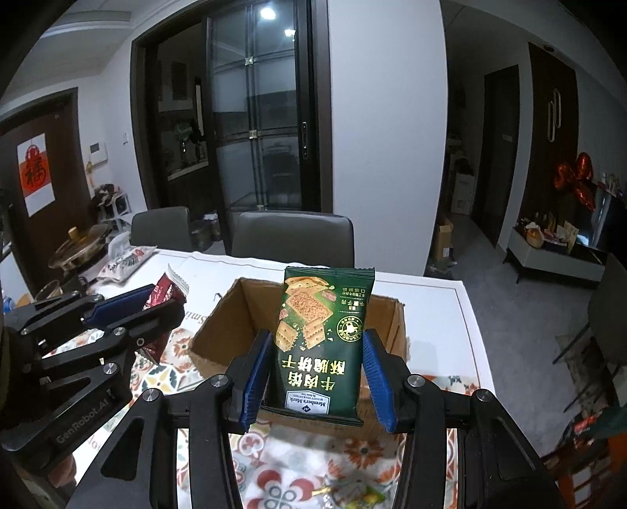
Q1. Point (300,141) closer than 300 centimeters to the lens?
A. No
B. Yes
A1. B

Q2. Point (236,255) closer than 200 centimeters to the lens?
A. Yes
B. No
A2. A

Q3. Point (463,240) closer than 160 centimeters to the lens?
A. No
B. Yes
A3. A

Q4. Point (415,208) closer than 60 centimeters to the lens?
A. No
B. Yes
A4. A

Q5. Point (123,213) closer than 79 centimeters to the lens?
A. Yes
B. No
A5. B

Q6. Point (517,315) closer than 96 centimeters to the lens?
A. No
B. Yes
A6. A

